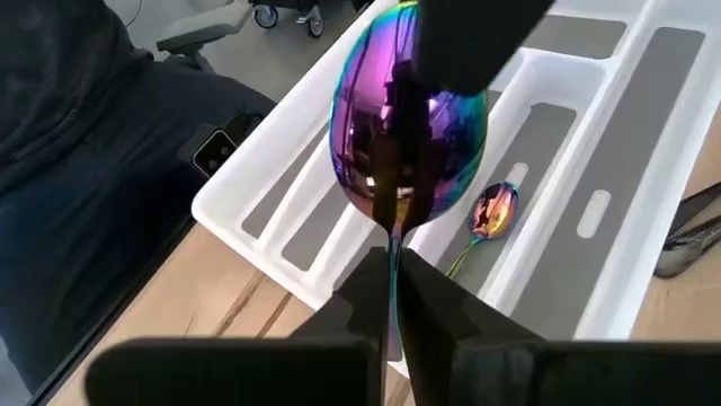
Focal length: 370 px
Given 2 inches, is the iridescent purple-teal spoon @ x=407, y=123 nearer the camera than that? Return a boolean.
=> false
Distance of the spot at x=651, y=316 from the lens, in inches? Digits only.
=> 8.5
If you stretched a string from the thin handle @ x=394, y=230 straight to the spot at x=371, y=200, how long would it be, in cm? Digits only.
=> 1.1
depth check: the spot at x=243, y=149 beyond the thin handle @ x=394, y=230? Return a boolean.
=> true
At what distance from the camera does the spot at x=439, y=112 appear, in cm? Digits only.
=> 8.4
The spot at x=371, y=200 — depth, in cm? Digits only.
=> 9.5
